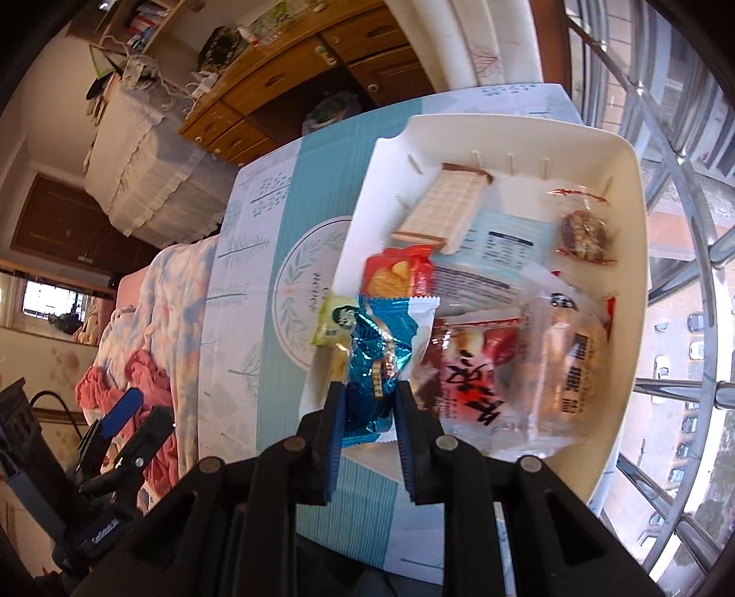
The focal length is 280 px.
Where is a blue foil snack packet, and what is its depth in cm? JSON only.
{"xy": [391, 332], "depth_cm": 12.7}
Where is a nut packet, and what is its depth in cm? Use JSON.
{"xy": [394, 272], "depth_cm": 23.9}
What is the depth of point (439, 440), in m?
0.079
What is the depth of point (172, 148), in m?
0.969
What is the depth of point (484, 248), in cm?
23.7
